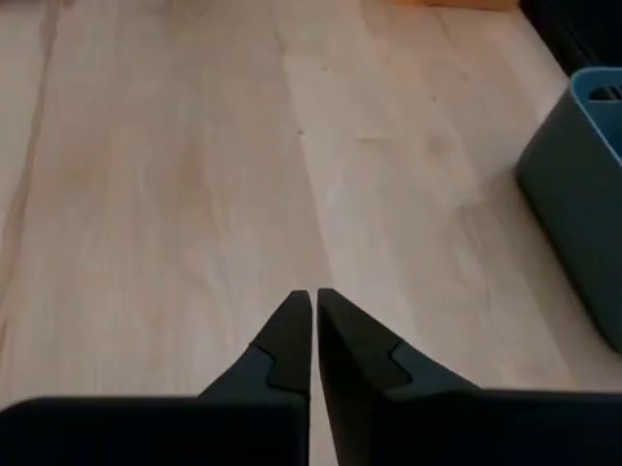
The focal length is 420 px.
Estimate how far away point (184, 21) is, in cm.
37.6
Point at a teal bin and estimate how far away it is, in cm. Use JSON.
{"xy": [610, 234], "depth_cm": 25.8}
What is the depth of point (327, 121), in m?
0.339
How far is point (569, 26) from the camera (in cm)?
43.8
